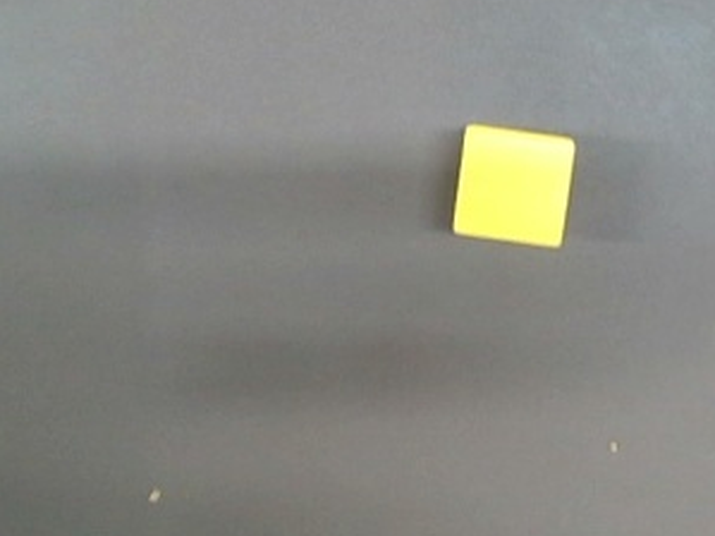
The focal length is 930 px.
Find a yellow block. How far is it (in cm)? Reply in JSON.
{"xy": [517, 173], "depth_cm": 42.1}
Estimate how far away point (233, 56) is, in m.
0.459
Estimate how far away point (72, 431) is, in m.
0.495
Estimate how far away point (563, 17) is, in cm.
45.0
